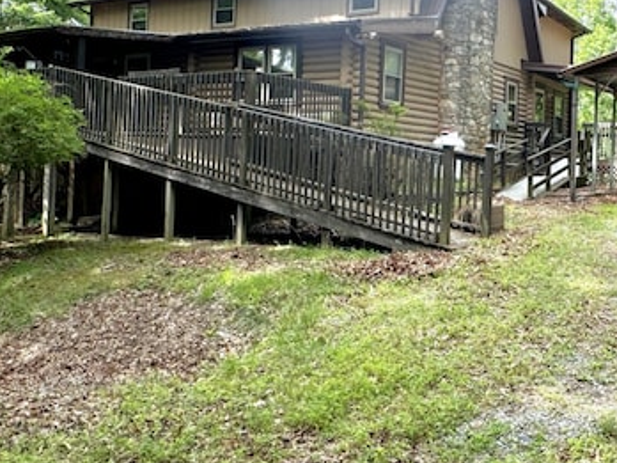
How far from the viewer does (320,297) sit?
6.89 m

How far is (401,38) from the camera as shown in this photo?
14.5 meters

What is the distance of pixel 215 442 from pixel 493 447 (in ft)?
6.09

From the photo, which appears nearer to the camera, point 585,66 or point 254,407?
point 254,407

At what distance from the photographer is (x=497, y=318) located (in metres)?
5.71

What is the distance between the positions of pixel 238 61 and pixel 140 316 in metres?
9.82

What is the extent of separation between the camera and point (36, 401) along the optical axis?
5832 millimetres

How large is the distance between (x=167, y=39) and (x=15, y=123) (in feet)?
21.6

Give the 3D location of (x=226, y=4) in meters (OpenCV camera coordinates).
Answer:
(-2.34, -6.50, 17.63)

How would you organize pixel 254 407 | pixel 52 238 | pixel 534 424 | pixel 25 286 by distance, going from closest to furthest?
1. pixel 534 424
2. pixel 254 407
3. pixel 25 286
4. pixel 52 238

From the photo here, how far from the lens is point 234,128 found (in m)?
9.81

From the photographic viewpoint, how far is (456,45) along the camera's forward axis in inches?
634

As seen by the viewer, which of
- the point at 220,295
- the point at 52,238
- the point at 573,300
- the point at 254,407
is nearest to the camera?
the point at 254,407

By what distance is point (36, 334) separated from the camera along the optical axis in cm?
765

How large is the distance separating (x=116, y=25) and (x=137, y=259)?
45.1 ft

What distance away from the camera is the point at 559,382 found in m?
4.54

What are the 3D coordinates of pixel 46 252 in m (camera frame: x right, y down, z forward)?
(-4.29, 0.29, 11.02)

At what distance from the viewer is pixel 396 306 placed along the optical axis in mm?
6309

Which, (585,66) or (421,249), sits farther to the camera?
(585,66)

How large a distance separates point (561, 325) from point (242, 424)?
282 cm

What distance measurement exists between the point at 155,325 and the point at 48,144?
14.1ft

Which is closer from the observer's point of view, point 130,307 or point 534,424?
point 534,424

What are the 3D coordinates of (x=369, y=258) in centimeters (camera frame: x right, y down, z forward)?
(80, 32, 813)
